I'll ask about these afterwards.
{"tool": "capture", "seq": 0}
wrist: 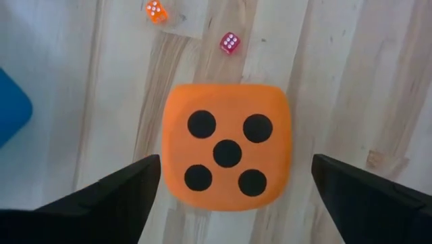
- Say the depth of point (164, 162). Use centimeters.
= 13.4
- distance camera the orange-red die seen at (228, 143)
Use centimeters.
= 12.7
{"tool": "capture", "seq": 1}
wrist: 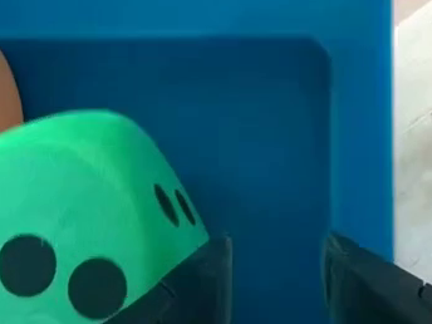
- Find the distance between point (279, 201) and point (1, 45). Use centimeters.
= 16.4
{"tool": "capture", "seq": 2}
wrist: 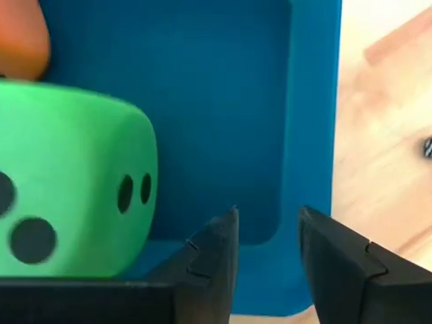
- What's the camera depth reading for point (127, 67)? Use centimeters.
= 18.9
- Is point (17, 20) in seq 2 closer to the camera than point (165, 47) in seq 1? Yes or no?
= yes
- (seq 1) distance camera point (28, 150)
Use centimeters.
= 11.9
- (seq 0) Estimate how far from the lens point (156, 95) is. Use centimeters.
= 20.7
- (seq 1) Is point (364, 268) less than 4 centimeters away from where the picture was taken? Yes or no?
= no
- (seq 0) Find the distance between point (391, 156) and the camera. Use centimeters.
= 20.5
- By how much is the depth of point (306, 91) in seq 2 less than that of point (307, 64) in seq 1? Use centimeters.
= 3.6
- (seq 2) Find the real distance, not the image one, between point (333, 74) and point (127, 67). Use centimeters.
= 12.7
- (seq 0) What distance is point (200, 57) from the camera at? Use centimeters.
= 20.1
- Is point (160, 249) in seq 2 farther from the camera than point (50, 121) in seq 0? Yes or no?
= no
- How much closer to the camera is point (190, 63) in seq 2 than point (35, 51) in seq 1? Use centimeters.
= 3.0
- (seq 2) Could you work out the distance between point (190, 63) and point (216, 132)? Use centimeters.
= 4.7
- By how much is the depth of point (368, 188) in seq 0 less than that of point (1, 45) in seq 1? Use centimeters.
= 14.7
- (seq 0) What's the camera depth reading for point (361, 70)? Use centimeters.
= 19.7
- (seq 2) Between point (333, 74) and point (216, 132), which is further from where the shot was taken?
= point (216, 132)
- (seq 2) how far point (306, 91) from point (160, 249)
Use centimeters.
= 12.9
